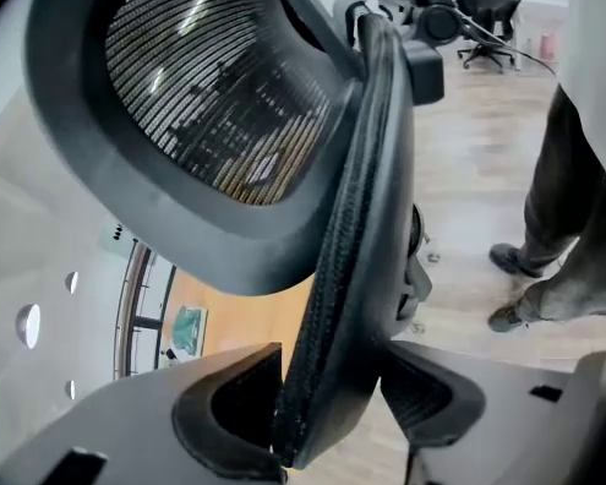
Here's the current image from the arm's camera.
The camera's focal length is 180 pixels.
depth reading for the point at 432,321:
782 mm.
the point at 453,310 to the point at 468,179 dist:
851 mm.
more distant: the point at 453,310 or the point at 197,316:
The point at 453,310.
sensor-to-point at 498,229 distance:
694 mm.
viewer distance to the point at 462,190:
899 mm.
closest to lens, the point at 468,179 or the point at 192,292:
The point at 192,292.
